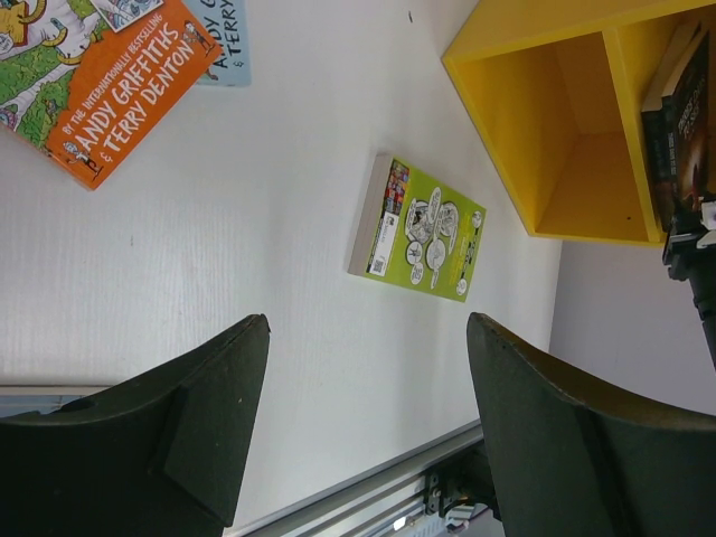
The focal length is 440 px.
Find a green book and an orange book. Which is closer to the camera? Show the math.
Green book: at (421, 228), depth ≈ 49.9 cm
Orange book: at (93, 72), depth ≈ 25.2 cm
Depths: 25.2 < 49.9
Closer: orange book
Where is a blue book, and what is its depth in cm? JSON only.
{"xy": [222, 17], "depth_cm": 32.2}
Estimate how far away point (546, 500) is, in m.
0.08
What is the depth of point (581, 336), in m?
0.84
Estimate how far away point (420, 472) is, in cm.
60.5
